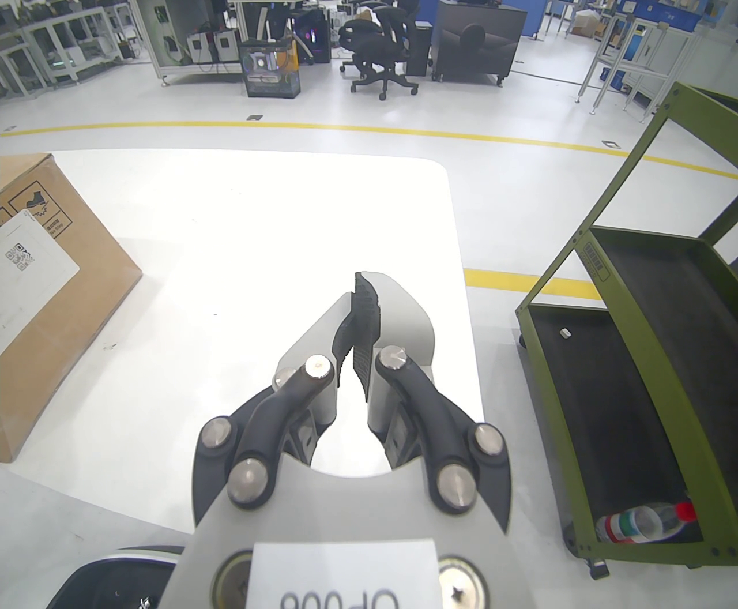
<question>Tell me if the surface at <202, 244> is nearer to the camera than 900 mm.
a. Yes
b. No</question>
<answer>a</answer>
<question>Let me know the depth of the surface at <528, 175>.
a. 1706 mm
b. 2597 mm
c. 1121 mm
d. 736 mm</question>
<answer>a</answer>
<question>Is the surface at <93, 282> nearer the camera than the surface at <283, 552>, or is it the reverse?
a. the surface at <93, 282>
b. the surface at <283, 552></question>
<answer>b</answer>
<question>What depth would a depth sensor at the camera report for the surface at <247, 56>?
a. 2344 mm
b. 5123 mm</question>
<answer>a</answer>
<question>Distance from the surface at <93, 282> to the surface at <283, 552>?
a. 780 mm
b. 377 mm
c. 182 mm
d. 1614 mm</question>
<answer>b</answer>
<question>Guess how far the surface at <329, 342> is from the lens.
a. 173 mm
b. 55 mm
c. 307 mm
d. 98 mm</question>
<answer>d</answer>
